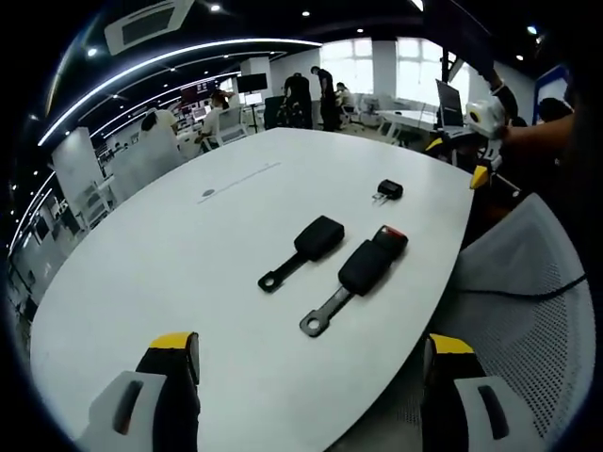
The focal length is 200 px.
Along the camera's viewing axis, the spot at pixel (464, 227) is 33.9 cm out.
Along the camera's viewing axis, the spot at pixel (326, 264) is 30.6 cm out.
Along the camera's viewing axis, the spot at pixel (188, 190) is 57.6 cm out.
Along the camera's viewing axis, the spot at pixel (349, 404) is 15.8 cm out.
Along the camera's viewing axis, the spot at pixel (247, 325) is 23.9 cm out.
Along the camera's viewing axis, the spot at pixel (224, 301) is 26.7 cm out.
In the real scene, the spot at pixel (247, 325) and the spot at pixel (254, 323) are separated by 1.1 cm, point to point.
